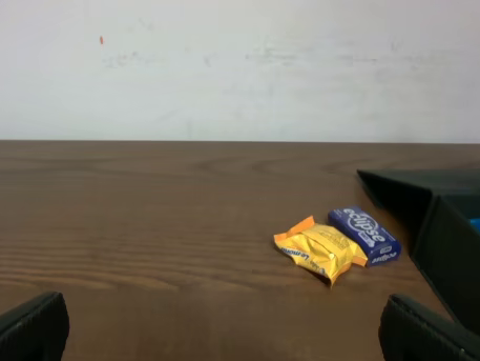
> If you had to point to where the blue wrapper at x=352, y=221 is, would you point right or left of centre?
right
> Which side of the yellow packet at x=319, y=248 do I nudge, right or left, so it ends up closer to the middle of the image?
right
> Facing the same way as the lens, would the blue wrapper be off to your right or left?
right
